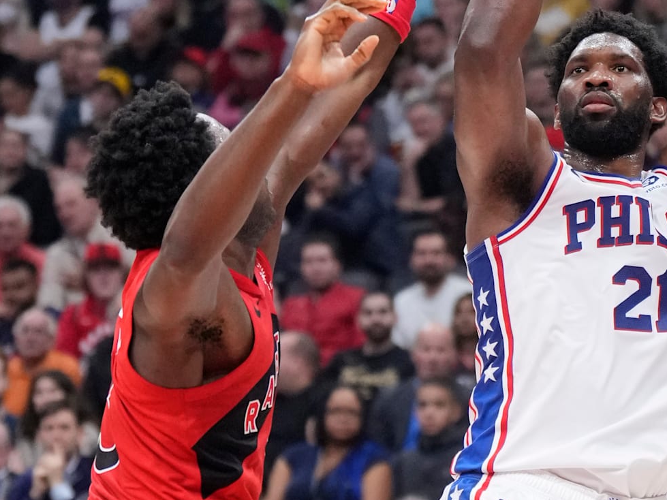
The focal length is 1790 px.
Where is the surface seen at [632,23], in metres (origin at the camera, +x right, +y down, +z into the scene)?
(0.81, -0.61, 4.83)

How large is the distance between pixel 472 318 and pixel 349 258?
91.8 inches

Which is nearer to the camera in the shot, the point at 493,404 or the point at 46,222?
the point at 493,404

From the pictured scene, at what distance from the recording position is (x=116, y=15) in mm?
15533

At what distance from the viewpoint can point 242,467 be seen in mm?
4256

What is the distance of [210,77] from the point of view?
1385 cm

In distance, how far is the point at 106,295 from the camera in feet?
37.5

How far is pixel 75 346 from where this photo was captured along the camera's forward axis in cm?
1148

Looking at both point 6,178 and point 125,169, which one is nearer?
point 125,169

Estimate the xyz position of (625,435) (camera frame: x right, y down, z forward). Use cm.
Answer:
(70, 44, 426)

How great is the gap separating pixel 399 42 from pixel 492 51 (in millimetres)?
303

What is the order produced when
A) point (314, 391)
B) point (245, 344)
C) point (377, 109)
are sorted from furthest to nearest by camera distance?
point (377, 109) > point (314, 391) > point (245, 344)

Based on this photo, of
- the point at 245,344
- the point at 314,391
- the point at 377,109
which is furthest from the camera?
the point at 377,109

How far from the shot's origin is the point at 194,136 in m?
4.29

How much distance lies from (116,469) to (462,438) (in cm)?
488

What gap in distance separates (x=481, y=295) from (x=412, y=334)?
19.8ft

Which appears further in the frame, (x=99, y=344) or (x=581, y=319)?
(x=99, y=344)

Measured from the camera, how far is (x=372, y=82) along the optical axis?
474 centimetres

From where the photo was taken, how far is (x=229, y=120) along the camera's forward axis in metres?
13.2

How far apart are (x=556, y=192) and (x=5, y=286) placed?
788 centimetres

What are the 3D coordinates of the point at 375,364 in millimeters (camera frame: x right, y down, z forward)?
(238, 642, 10083)

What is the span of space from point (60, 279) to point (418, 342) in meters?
3.37

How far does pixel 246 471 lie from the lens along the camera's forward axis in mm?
4271
